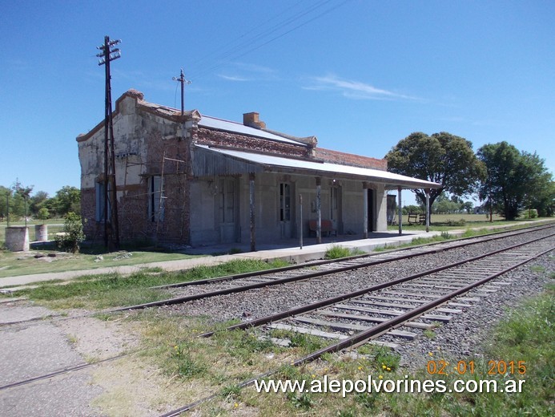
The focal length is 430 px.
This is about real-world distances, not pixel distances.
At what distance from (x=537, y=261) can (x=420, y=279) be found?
18.2ft

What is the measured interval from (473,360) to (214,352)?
285 centimetres

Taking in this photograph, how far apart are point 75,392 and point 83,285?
602cm

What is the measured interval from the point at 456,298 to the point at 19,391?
6860 mm

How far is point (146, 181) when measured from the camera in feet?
63.2

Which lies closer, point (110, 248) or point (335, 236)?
point (110, 248)

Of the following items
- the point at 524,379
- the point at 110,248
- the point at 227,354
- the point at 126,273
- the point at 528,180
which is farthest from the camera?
the point at 528,180

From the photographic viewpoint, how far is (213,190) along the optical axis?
1791 cm

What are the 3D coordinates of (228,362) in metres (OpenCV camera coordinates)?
(-0.54, 1.68, 4.70)

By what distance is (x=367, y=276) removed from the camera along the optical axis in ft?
36.1

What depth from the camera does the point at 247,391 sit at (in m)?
3.92

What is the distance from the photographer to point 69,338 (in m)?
5.81

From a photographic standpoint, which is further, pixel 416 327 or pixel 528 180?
pixel 528 180

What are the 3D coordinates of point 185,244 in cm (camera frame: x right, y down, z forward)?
(-371, 147, 1727)

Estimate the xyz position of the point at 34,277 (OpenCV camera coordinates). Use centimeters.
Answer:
(-611, 172, 1076)

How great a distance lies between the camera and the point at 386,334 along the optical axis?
5.71 meters

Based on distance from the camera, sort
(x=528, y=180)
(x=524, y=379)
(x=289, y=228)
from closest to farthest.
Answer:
(x=524, y=379), (x=289, y=228), (x=528, y=180)

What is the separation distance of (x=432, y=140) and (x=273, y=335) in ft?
152

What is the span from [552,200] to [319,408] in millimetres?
84790

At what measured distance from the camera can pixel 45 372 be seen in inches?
179

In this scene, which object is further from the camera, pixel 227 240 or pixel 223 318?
pixel 227 240

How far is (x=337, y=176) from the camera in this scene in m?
18.9

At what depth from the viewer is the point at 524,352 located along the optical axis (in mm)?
4715
